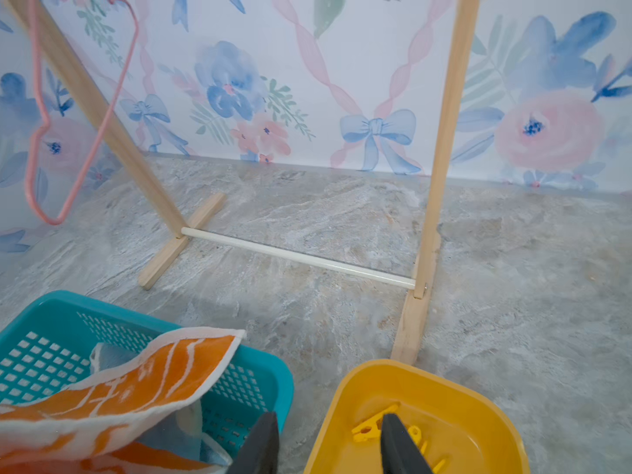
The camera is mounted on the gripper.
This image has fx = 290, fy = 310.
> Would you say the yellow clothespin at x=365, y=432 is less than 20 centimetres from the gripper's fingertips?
no
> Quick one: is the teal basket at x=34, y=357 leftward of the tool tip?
yes
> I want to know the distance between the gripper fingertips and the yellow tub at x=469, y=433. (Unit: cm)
26.6 centimetres
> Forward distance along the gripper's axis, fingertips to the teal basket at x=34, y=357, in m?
0.200 metres
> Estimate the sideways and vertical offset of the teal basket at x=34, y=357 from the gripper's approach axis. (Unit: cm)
left by 36.6 centimetres; down by 16.6 centimetres
